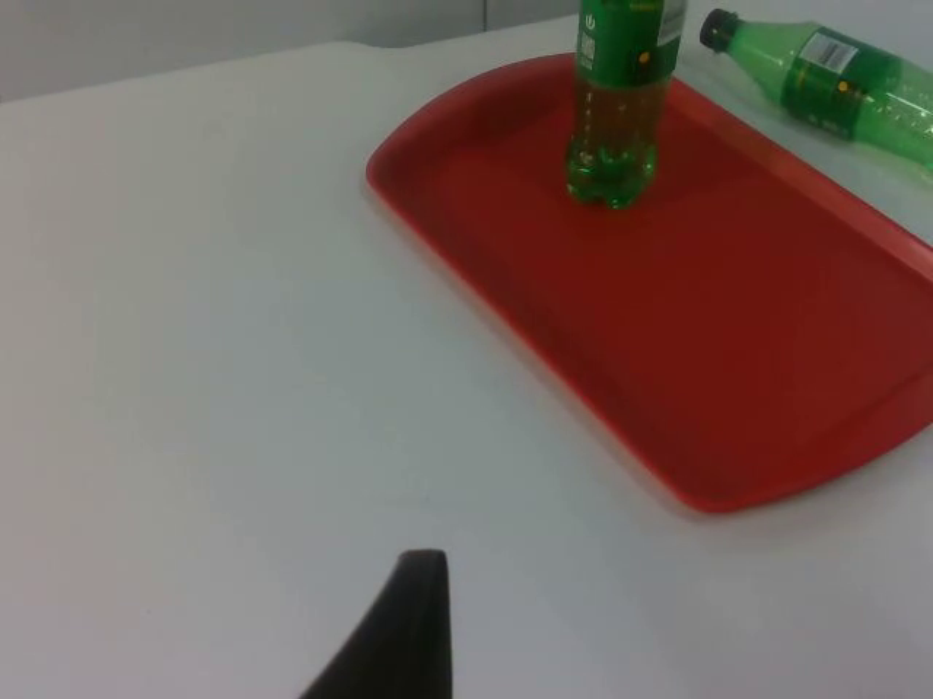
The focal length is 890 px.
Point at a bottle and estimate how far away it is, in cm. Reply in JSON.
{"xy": [630, 37], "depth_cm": 50.4}
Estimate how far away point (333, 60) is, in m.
0.729
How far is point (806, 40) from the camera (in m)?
0.642
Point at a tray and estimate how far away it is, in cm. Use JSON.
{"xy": [739, 319], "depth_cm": 54.0}
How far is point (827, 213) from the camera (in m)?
0.604
